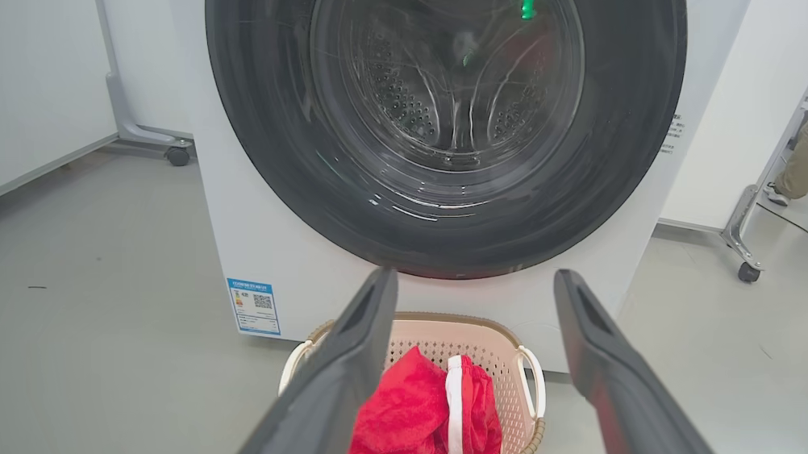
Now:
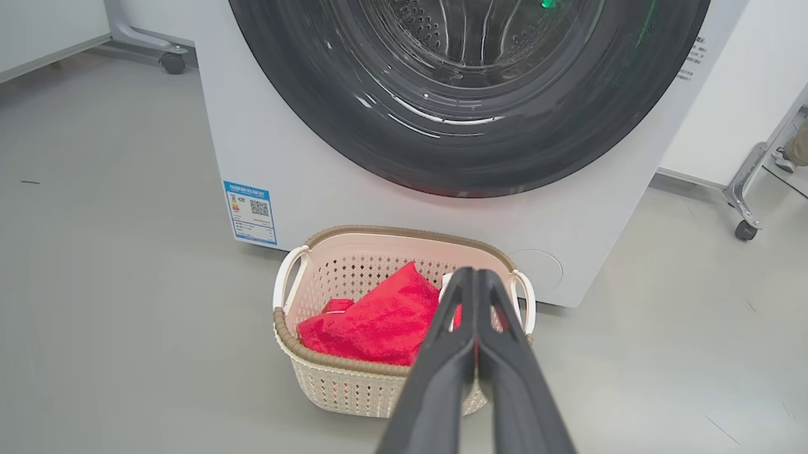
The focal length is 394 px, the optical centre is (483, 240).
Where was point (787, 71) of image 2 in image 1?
[765, 117]
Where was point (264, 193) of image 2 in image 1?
[267, 287]
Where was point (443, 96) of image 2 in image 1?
[437, 184]
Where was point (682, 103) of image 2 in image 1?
[667, 173]
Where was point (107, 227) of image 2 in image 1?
[112, 332]
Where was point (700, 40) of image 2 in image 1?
[677, 117]
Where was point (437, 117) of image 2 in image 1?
[432, 203]
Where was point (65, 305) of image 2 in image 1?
[70, 419]
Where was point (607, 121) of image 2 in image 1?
[596, 198]
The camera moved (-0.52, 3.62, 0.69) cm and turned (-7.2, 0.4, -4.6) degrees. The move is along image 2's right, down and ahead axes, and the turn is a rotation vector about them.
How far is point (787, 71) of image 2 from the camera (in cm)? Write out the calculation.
In image 1: (765, 117)
Lens distortion: too large to triangulate
Depth by eye ≈ 85.0 cm
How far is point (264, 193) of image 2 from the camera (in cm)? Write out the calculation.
In image 1: (267, 287)
Lens distortion: small
Corrected for the turn = (267, 287) rotated by (7.2, -0.4, 4.6) degrees = (263, 220)
Shift in y = 220 - 193 = 27 px
Pixels from centre = 220 - 240 = -20 px
Depth = (focal length · move down - pixels from centre · move ahead) / shift = (394 · 3.62 - (-20) · 0.69) / 27 = (1426.28 - (-13.8)) / 27 = 1440.08 / 27 = 53.3 cm
